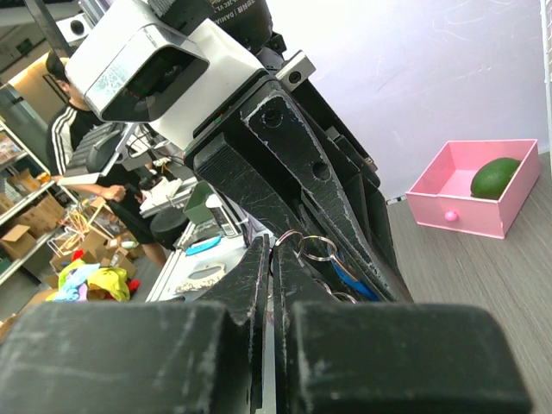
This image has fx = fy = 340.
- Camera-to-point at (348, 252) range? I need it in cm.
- approx. 15.9 cm
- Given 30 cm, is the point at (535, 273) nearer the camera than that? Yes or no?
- no
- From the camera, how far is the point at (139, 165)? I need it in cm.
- approx. 83.2 cm
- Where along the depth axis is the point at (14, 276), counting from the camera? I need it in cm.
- approx. 312.8 cm
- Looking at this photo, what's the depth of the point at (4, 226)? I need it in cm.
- approx. 329.8 cm
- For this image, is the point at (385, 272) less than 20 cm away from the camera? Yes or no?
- yes
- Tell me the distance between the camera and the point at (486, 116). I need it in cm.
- approx. 65.8 cm
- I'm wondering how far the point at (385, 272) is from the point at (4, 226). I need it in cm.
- approx. 417.1 cm
